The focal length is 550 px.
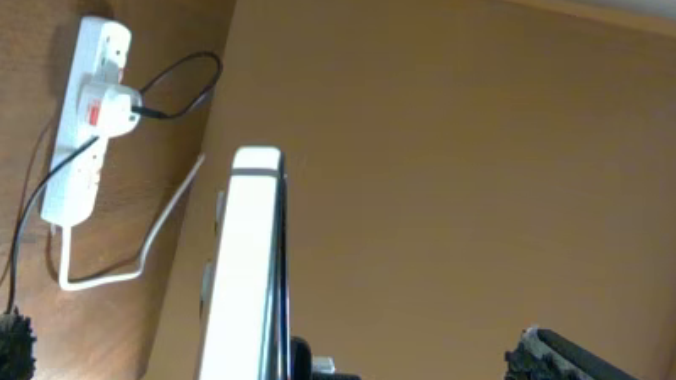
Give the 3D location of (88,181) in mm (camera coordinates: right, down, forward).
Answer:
(-255, -8, 539)

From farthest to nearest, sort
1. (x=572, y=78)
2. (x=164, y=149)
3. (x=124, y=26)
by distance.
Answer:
(x=572, y=78) > (x=164, y=149) > (x=124, y=26)

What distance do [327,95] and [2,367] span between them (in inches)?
31.80

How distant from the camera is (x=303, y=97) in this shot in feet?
2.871

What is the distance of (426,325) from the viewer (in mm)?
892

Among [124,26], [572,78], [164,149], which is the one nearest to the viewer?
[124,26]

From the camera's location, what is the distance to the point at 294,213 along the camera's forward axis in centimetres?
90.0

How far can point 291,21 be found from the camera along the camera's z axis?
864 mm

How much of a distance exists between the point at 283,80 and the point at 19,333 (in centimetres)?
81.4

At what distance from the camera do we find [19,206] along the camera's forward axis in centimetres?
47.9

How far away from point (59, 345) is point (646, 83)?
0.859 metres

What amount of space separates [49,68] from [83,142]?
0.259ft

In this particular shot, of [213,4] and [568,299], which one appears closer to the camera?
[213,4]

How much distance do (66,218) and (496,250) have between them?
2.013 feet

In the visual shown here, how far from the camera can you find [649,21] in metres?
0.802

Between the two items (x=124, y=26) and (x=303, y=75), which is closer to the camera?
(x=124, y=26)

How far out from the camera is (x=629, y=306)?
2.801 ft

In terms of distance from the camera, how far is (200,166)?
2.995 ft

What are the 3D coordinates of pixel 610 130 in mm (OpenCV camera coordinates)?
(389, -86, 826)

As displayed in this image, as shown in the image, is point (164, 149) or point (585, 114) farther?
point (585, 114)

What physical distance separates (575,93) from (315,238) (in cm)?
44.6

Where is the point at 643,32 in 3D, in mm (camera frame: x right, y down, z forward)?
(427, -223, 805)

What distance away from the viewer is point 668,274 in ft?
2.767
